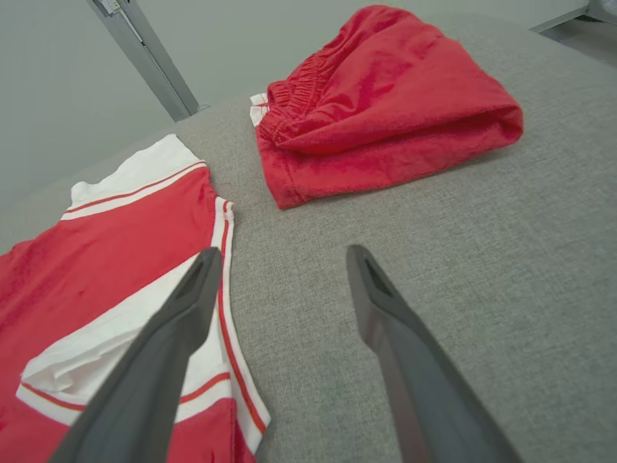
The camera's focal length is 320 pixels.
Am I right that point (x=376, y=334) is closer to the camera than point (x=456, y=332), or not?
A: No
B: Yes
B
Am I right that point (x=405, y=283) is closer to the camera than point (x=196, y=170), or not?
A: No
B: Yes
B
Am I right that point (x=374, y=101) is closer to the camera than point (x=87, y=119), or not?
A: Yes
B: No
A
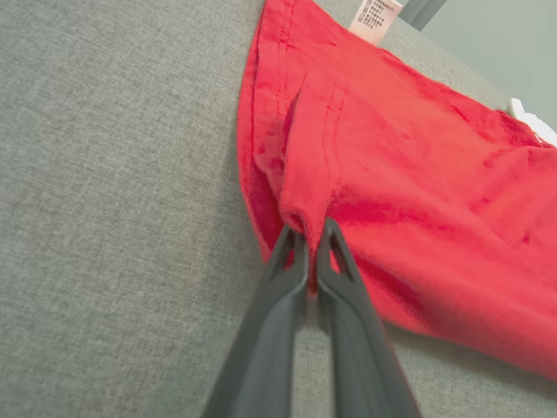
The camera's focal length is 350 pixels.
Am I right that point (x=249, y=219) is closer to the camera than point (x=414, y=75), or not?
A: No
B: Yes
B
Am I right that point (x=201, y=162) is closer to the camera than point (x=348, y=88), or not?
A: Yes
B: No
A
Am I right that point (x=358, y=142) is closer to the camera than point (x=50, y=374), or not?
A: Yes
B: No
B
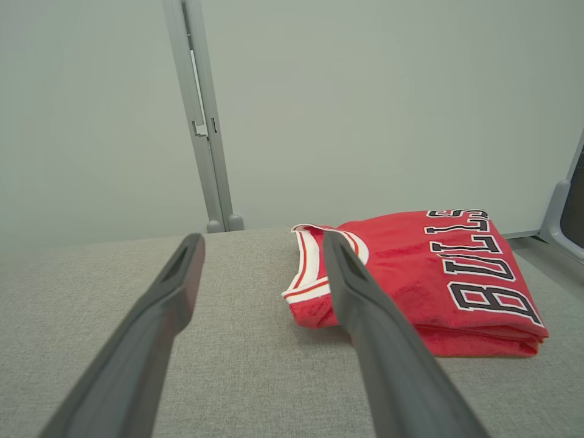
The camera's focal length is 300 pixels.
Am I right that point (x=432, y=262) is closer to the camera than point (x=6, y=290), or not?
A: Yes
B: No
A
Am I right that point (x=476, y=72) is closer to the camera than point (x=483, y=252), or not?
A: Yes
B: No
B
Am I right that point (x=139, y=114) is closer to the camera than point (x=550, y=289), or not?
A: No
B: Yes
A
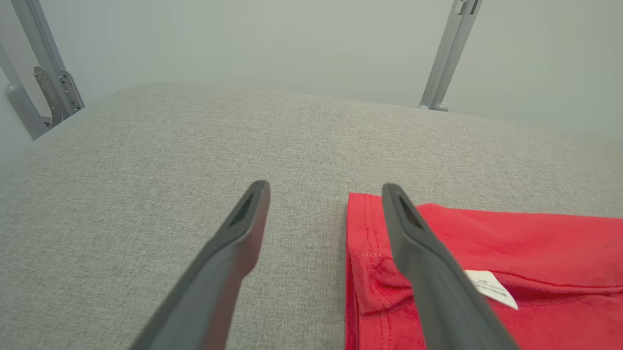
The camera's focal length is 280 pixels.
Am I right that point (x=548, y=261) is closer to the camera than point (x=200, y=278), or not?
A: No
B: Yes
A
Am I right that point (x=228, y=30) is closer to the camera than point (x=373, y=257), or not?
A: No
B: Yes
A
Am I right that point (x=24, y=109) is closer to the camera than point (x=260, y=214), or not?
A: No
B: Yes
A
